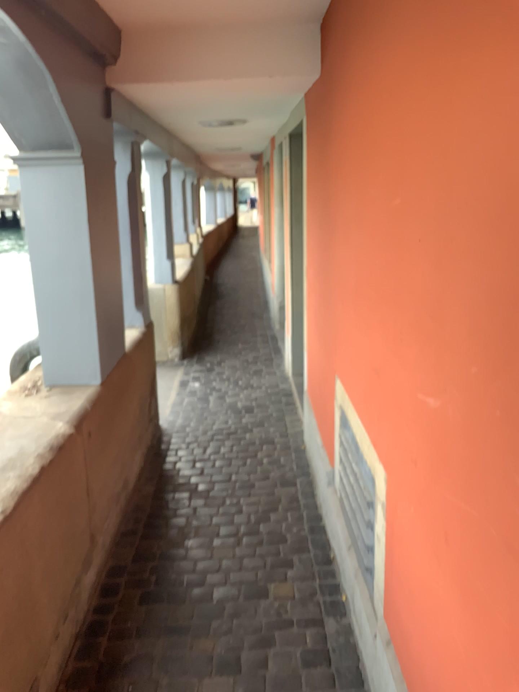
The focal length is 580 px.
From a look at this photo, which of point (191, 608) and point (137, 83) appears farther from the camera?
point (137, 83)

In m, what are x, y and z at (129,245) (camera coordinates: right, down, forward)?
(-0.75, -0.54, 3.39)

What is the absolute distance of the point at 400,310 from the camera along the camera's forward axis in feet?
4.67

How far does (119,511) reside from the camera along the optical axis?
2721 millimetres

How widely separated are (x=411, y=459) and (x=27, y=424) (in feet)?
4.54

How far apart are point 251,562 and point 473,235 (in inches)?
75.4

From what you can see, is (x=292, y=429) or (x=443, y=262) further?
(x=292, y=429)

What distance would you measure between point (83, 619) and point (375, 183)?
1817 millimetres

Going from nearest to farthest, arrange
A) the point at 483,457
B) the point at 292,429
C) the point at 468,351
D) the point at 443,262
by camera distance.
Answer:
the point at 483,457 < the point at 468,351 < the point at 443,262 < the point at 292,429

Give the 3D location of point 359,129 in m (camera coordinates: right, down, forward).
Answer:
(0.32, -0.65, 1.81)

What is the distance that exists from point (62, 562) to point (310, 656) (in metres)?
0.88

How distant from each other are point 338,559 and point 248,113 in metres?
2.85

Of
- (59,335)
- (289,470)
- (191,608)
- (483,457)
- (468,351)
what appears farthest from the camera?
(289,470)

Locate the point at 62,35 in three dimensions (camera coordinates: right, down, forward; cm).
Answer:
(-66, -102, 195)

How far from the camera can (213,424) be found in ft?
13.1

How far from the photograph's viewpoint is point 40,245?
7.91 feet

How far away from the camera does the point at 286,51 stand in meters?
2.62

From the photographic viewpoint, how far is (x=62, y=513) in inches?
75.0

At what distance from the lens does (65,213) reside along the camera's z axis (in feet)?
7.81

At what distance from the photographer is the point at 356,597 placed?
210 cm

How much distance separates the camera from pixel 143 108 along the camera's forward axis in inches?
127

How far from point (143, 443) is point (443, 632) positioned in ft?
8.05

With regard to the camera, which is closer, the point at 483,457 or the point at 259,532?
the point at 483,457
